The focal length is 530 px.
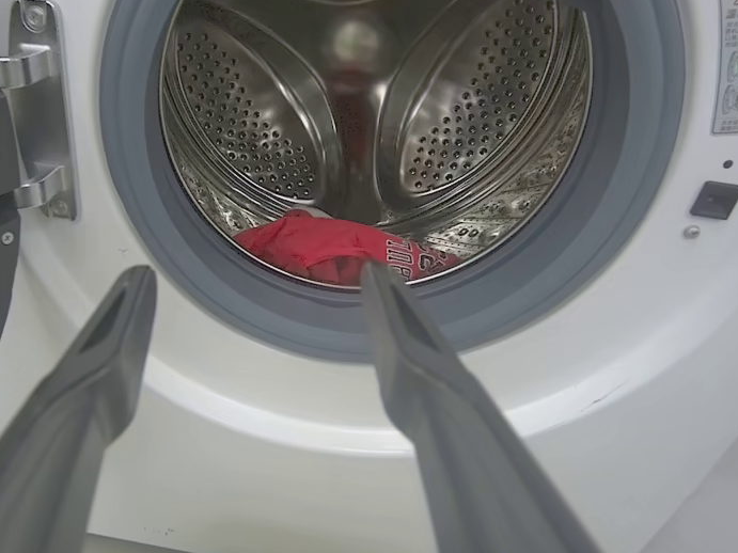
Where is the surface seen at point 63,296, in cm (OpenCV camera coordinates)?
(-22.6, 1.6, 36.2)

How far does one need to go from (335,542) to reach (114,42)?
475 mm

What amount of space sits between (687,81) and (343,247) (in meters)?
0.25

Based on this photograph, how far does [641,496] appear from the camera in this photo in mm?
476

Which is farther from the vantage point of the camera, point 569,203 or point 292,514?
point 292,514

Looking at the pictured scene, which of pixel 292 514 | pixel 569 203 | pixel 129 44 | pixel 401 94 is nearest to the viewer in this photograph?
pixel 129 44

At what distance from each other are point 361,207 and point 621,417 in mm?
441

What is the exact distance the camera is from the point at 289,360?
1.378ft

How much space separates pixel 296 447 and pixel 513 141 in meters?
0.49

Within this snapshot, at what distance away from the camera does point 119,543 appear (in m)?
0.54

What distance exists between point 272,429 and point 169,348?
110 mm

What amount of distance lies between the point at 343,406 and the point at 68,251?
0.814 feet

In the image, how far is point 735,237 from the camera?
14.20 inches

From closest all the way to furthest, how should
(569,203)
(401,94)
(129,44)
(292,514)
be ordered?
(129,44)
(569,203)
(292,514)
(401,94)

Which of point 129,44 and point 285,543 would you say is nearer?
point 129,44

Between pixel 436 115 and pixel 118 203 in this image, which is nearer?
pixel 118 203

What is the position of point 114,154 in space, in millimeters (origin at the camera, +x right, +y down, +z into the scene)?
(-163, -79, 316)

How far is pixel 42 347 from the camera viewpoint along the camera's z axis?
1.237ft

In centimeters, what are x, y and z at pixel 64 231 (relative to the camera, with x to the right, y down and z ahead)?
(-21.7, -3.2, 34.7)

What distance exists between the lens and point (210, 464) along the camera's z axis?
0.46 meters

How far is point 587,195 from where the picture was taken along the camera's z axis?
1.194 feet

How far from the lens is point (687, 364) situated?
393 mm

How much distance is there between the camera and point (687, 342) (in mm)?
387
